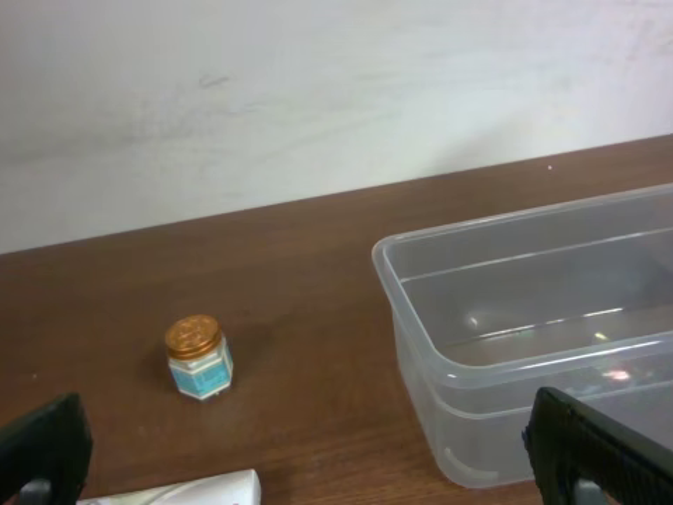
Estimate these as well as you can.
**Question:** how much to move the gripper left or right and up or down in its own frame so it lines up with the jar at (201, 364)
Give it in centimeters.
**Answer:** It's 7.7 cm left and 13.5 cm down in the gripper's frame.

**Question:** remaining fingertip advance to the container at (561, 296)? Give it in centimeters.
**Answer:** 21.9 cm in the pointing direction.

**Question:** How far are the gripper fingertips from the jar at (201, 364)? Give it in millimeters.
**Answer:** 237 mm in a straight line.

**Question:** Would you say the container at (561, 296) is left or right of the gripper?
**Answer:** My answer: right.

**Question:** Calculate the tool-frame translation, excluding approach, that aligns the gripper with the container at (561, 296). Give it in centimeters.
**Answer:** It's 18.6 cm right and 10.5 cm down.

